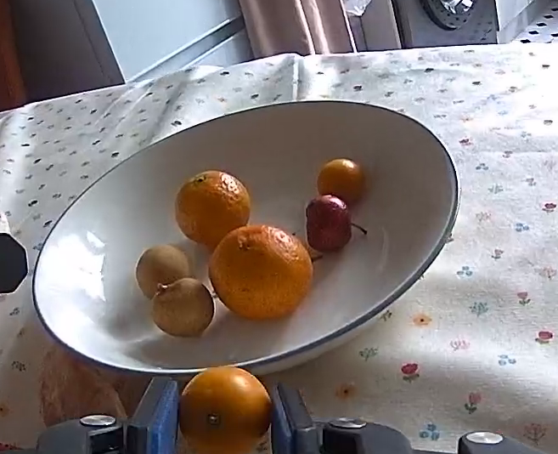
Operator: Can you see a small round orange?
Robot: yes
